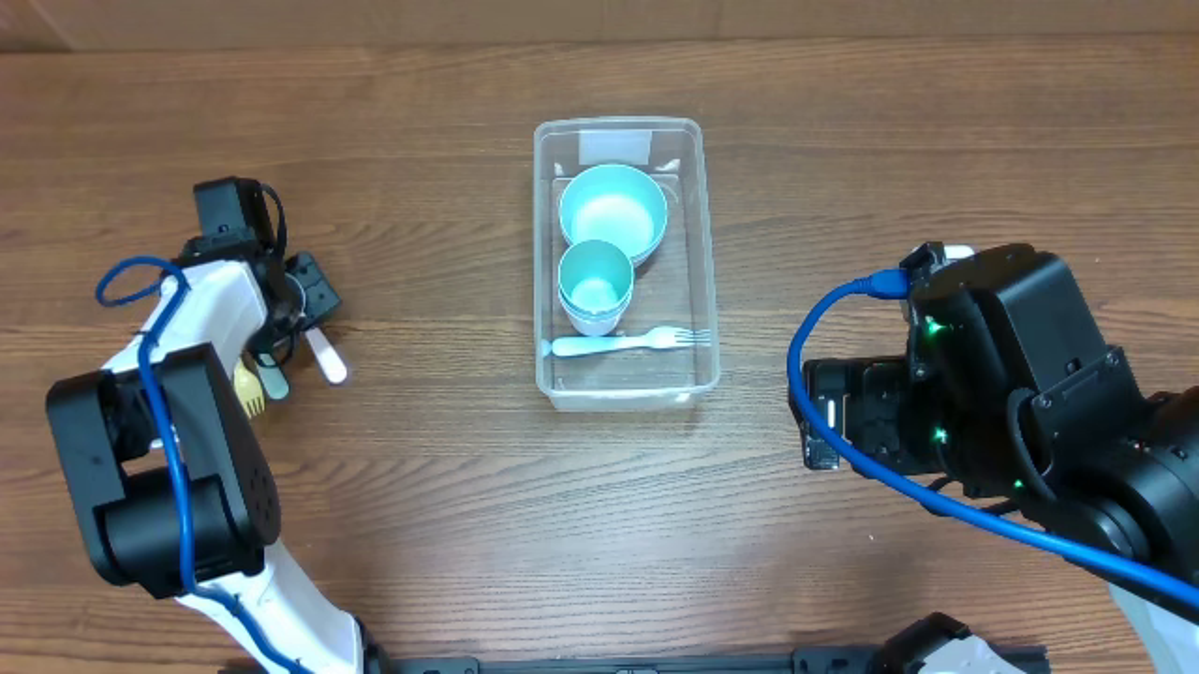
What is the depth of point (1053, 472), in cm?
36.6
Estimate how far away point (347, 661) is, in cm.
65.3
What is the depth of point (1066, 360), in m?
0.364
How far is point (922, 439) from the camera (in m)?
0.464
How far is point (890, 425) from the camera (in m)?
0.487
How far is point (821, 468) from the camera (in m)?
0.511
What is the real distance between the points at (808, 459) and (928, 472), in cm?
6.8
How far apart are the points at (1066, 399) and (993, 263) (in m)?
0.068
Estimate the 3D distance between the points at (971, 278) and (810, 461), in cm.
16.7
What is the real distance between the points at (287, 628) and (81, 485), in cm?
17.4
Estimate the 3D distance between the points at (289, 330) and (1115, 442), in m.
0.729
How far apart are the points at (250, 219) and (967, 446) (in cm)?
61.3
